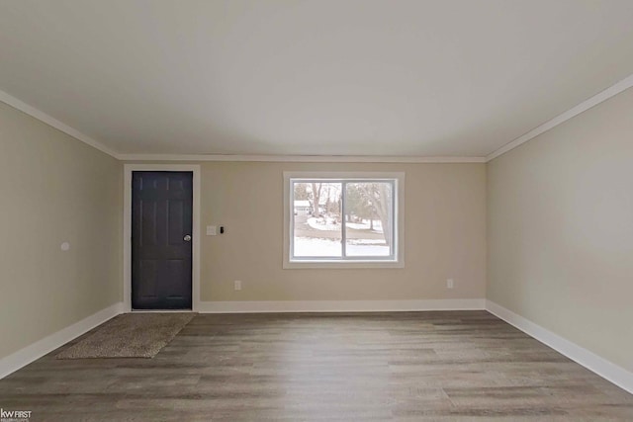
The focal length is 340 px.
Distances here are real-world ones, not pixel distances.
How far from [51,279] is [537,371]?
446cm

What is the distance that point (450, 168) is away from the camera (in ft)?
15.7

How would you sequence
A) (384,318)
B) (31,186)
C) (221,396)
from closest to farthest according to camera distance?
(221,396)
(31,186)
(384,318)

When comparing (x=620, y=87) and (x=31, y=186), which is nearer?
(x=620, y=87)

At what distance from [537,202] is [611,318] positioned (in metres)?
1.32

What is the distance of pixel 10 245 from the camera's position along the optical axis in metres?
2.79

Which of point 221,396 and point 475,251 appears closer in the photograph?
point 221,396

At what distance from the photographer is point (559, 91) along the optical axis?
265cm

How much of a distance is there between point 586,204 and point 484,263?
6.45ft

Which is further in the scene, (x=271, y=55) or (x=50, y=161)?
(x=50, y=161)

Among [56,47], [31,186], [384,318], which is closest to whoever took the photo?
[56,47]

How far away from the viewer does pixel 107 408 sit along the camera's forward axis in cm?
235

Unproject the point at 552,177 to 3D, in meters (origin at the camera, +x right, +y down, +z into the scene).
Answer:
(2.33, -0.33, 3.39)

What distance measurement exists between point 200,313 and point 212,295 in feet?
0.92

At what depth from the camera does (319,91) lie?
2.60 metres

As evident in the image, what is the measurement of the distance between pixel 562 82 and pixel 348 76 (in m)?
1.57

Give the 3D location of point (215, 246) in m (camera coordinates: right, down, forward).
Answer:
(-1.38, 0.48, 4.67)

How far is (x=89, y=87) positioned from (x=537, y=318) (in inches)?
183

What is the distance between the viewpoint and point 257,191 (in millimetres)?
4695

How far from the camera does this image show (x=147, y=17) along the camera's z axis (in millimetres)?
1727

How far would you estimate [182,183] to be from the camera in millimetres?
4688

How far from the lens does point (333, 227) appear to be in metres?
4.87

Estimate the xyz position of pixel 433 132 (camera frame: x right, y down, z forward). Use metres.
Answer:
(1.25, -0.83, 3.66)
